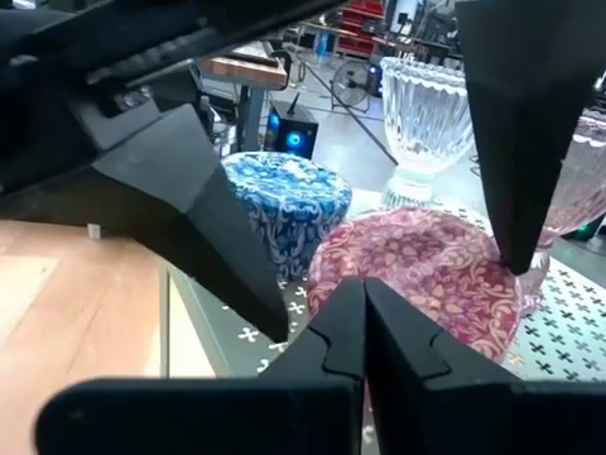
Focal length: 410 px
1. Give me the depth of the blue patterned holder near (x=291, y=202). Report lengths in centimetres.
Estimated at 15.7 cm.
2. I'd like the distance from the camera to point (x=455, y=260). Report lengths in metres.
Looks like 0.119 m.
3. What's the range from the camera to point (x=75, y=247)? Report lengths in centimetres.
The depth is 39.3 cm.
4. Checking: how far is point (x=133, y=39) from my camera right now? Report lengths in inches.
3.1 in, roughly.
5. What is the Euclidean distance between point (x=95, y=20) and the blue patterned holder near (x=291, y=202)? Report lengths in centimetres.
Estimated: 9.1 cm.
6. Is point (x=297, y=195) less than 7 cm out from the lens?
nope
